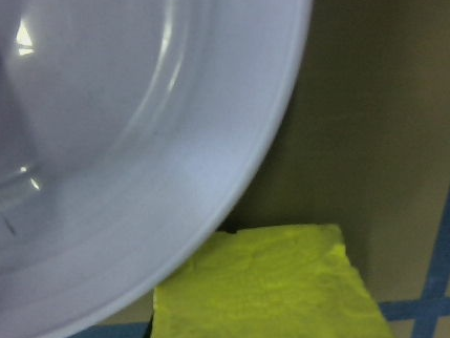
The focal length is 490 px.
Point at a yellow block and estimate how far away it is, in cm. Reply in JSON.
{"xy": [272, 323], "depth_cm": 12.1}
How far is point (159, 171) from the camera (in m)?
0.137
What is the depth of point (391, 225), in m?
0.171
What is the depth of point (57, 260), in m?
0.144
